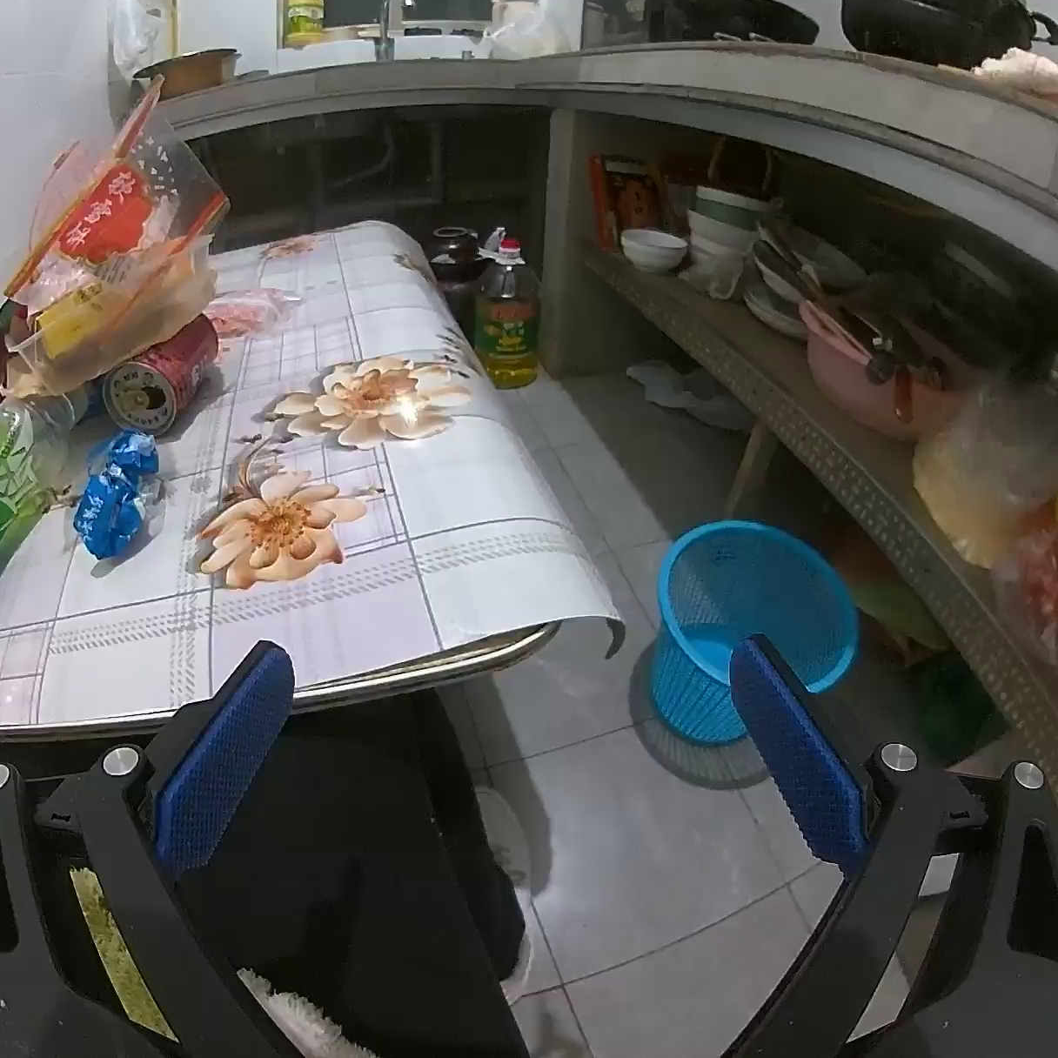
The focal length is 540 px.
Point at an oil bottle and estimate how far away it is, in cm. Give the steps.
Location: (508, 318)
Edges: (474, 312), (538, 313)
Size in pixels = √((538 − 474)² + (313 − 312)²) = 64 px
True size ≈ 14.6 cm
Distance = focal length × true size / size in pixels = 540 × 14.6 / 64 = 123.2 cm
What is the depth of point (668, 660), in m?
0.58
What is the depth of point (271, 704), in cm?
9.4
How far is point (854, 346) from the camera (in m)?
0.51
